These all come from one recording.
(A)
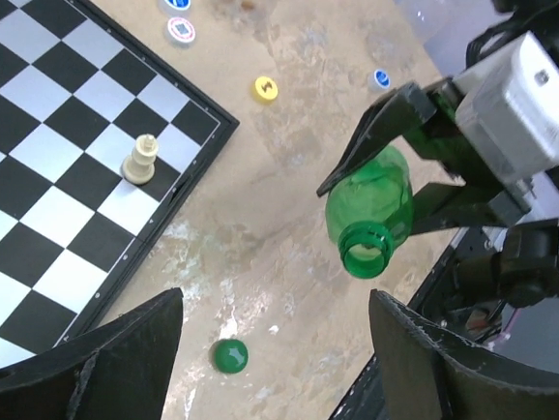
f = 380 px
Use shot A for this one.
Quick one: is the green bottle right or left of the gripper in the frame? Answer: Right
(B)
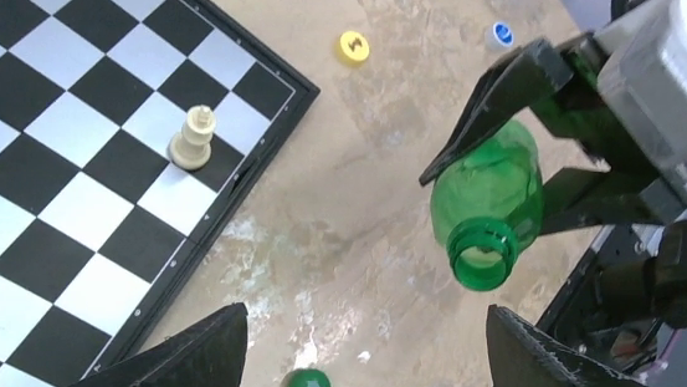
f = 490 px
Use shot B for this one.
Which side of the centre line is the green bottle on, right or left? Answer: Right
